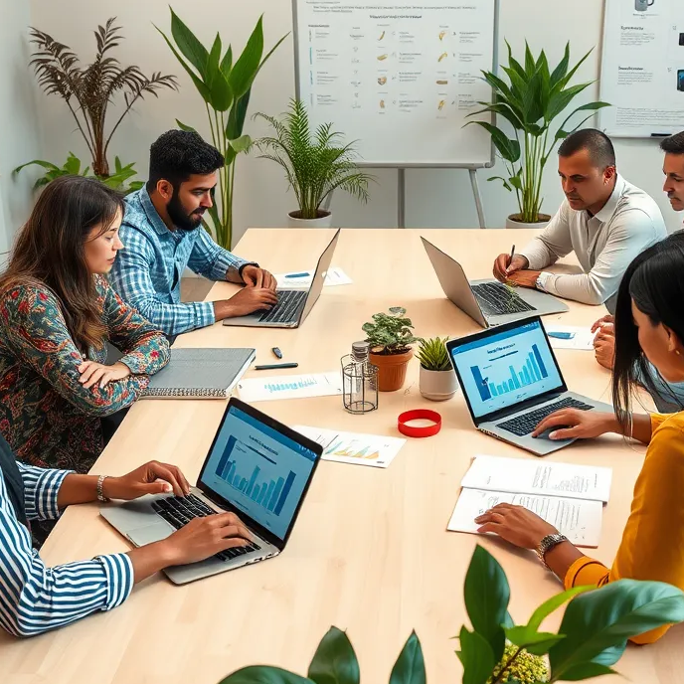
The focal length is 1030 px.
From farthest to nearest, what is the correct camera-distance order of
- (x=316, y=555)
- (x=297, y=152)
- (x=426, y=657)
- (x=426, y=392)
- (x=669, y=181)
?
(x=297, y=152), (x=669, y=181), (x=426, y=392), (x=316, y=555), (x=426, y=657)

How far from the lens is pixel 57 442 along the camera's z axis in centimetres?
267

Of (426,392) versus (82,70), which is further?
(82,70)

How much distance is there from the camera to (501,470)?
2210 mm

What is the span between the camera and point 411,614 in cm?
173

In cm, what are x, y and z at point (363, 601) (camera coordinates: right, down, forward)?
(4, 44, 178)

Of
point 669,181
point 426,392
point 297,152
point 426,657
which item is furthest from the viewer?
point 297,152

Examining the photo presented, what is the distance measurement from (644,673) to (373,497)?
70 cm

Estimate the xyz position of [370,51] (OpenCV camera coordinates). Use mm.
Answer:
(156, -1601, 5645)

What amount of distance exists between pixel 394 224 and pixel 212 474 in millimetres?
4157

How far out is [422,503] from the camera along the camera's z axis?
6.88 feet

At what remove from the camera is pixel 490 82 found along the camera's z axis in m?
5.40

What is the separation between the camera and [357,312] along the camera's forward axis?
3.27m

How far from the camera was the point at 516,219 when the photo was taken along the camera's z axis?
563 cm

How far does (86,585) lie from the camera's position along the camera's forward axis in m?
1.73

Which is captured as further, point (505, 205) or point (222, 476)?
point (505, 205)

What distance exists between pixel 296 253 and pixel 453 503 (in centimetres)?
207

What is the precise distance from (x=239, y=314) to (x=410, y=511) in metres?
1.34

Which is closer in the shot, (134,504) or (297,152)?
(134,504)

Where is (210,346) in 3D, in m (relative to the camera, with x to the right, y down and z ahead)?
(-0.39, 0.01, 3.04)

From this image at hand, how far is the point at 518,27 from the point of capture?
565 cm

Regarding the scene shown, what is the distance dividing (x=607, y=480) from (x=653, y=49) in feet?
13.6

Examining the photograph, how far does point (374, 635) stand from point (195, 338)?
5.23ft
